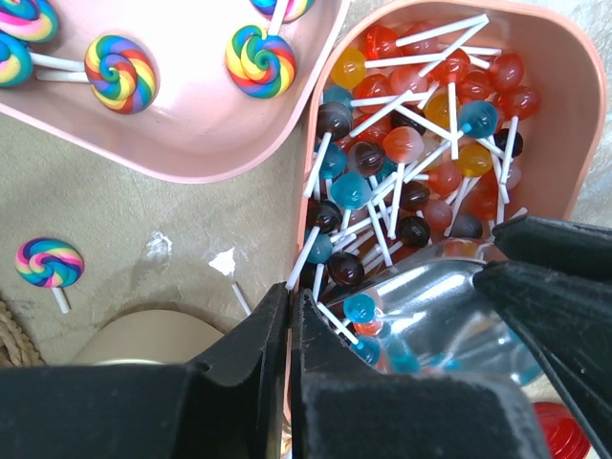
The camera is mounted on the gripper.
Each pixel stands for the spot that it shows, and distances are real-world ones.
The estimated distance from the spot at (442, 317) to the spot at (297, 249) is 6.0 cm.
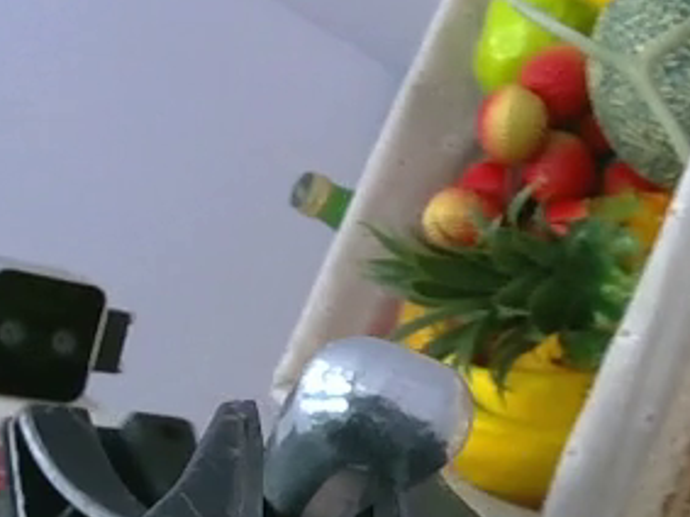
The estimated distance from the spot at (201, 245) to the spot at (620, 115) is 47.4 cm.
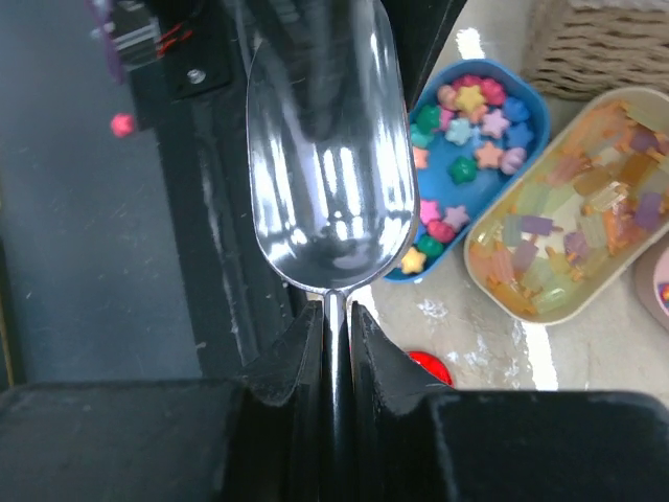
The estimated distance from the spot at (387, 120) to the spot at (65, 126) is 47.2 cm.
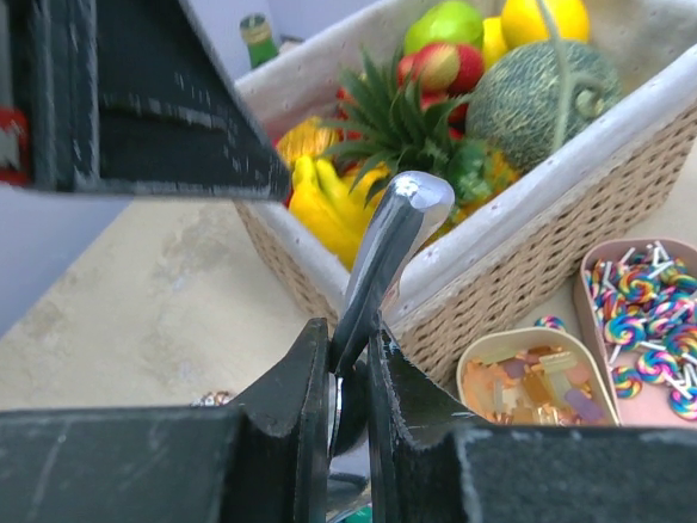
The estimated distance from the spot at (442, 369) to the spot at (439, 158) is 17.0 cm.
